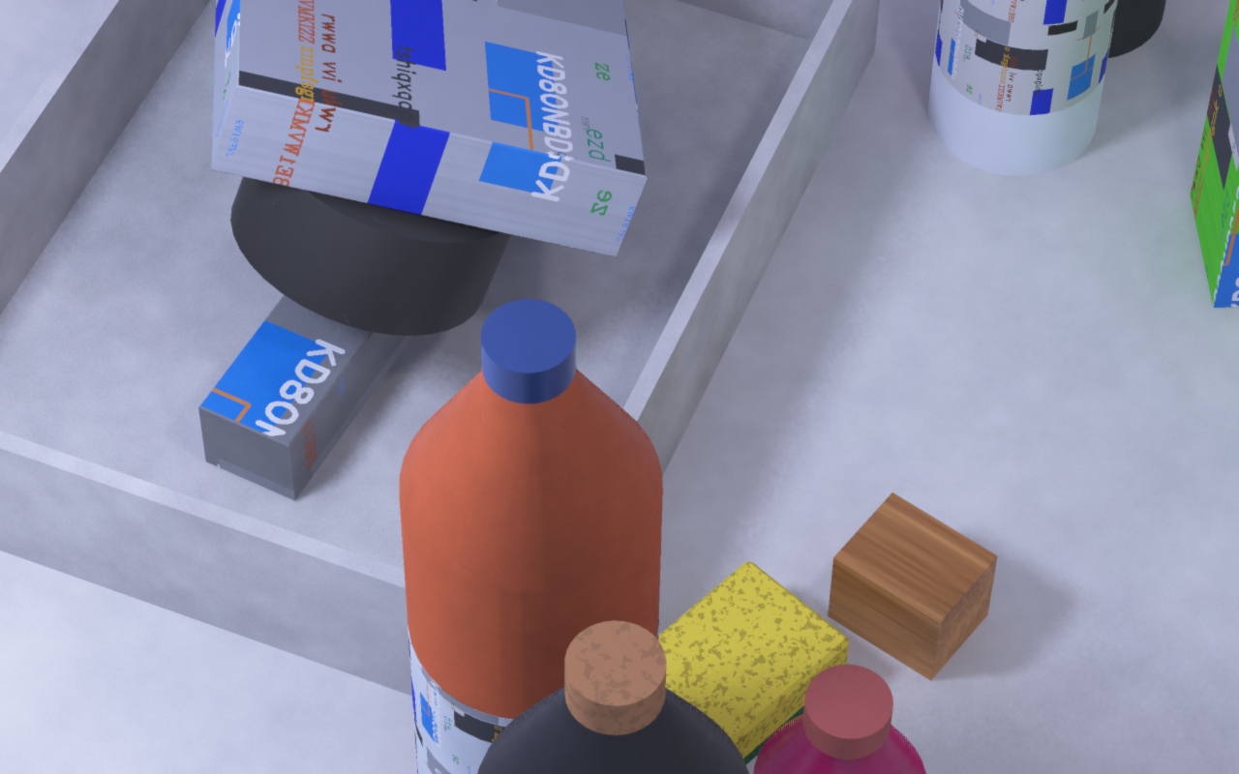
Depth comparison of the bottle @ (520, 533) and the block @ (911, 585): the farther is the block.
